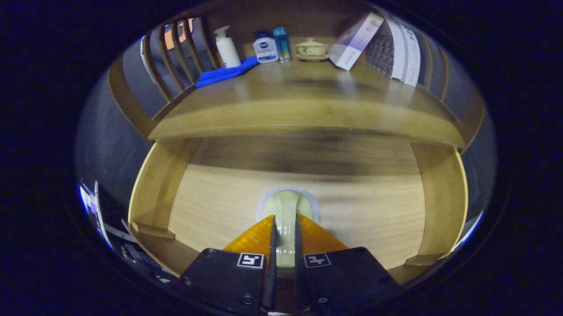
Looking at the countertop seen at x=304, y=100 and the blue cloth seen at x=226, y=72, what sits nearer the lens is the countertop.
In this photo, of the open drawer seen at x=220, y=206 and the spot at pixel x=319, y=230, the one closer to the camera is the spot at pixel x=319, y=230.
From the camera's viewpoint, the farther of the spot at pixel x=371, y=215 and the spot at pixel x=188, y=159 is the spot at pixel x=188, y=159.
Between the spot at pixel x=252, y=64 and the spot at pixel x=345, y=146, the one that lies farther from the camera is the spot at pixel x=252, y=64.
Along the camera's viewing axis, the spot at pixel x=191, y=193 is 23.0 centimeters out.
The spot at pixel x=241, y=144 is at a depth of 28.1 centimeters.
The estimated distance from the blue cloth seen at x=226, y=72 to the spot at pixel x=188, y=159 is 25.2 centimeters.
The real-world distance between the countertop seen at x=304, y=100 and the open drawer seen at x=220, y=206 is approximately 22.4 centimeters.
